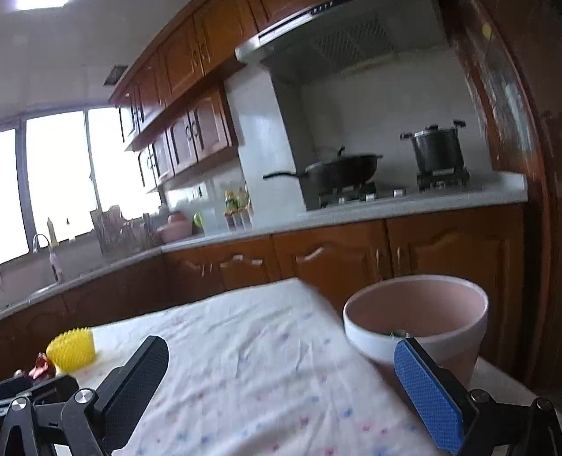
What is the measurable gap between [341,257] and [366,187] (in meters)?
0.373

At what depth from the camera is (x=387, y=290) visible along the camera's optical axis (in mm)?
416

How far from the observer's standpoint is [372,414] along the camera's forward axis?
0.183 m

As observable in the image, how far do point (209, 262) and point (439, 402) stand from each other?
1.383 meters

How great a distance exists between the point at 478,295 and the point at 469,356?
0.101 metres

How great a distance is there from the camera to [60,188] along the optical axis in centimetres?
166.1

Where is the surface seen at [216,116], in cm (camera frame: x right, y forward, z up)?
(-37.8, 149.1, 66.8)

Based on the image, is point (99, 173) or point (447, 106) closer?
point (447, 106)

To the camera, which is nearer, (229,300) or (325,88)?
(229,300)

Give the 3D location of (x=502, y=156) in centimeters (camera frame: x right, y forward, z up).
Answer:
(94.9, 85.8, 34.6)

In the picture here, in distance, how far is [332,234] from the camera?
0.935m

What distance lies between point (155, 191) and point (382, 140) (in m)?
2.000

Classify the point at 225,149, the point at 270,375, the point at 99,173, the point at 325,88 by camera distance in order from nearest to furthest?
the point at 270,375
the point at 325,88
the point at 225,149
the point at 99,173

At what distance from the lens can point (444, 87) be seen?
3.339 feet

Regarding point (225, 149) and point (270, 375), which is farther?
point (225, 149)

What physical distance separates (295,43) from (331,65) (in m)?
0.284

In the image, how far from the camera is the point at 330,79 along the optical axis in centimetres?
134.4

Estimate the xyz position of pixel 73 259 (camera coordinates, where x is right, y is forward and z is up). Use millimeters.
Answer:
(-1477, 1525, -173)

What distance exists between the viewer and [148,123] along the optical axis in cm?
172.2

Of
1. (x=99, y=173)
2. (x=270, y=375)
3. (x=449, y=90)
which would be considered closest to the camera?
(x=270, y=375)

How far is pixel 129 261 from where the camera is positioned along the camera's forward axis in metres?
1.474

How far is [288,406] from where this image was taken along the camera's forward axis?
0.730 feet

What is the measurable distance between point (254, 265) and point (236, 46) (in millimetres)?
1108
